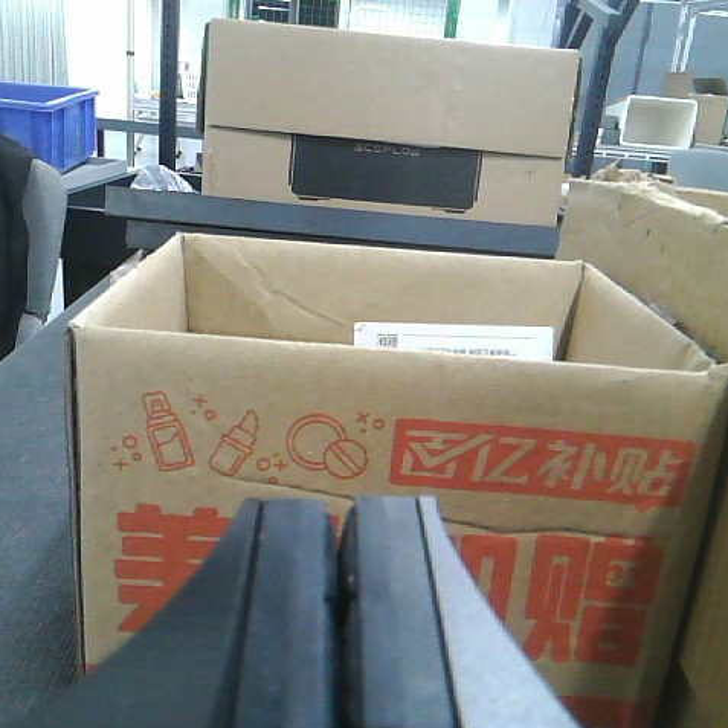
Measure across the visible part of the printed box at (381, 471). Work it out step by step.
Actual size ≈ 19.9 cm
Opposite edges: (73, 433), (705, 511)
Size in the image = √((705 - 73)² + (511 - 433)²) = 637 px
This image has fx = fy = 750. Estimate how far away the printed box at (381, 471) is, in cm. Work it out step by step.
Distance = focal length · actual size / size in the image = 750 · 19.9 / 637 = 23.4 cm
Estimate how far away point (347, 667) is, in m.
0.074
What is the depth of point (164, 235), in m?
0.899
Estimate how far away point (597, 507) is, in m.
0.241
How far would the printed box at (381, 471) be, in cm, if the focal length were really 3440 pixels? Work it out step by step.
Distance = focal length · actual size / size in the image = 3440 · 19.9 / 637 = 107.5 cm
